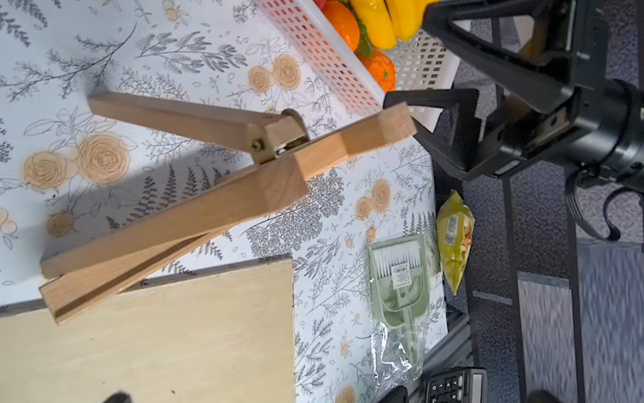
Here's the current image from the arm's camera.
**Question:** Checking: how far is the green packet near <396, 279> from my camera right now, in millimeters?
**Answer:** 591 mm.

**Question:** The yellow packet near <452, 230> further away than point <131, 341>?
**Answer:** Yes.

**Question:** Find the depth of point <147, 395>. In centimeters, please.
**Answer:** 35.8 cm.

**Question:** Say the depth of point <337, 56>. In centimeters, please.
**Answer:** 40.4 cm.

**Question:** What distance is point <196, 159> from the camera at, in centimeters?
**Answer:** 38.6 cm.

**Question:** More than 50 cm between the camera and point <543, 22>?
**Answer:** No.

